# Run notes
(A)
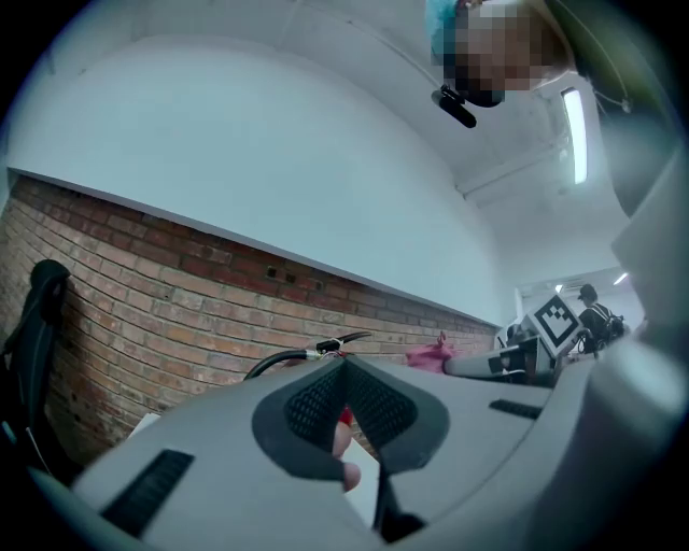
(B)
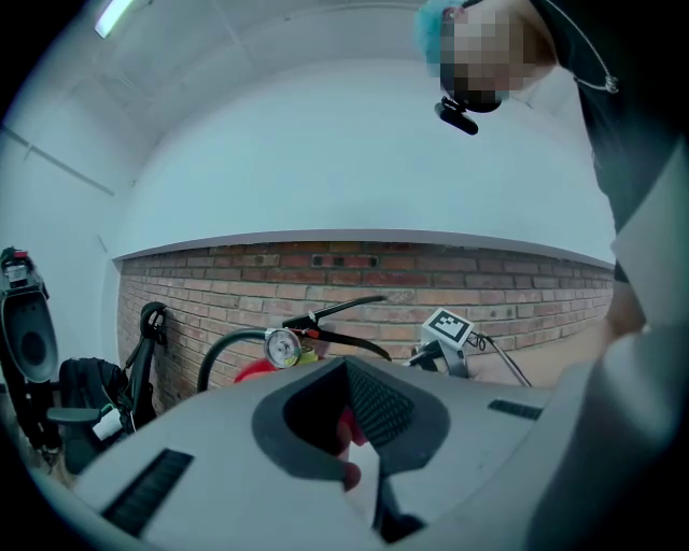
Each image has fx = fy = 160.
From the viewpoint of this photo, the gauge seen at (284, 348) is 13.9 cm away.
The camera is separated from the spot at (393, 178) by 42.6 cm.
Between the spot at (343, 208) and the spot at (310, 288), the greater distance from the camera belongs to the spot at (310, 288).
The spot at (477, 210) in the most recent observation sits 38.3 cm from the camera.
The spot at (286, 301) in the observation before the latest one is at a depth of 59.6 cm.
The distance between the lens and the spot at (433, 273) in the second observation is 51.6 cm.
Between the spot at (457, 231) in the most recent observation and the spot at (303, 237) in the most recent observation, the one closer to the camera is the spot at (457, 231) in the most recent observation.
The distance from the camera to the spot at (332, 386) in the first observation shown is 9.0 cm.
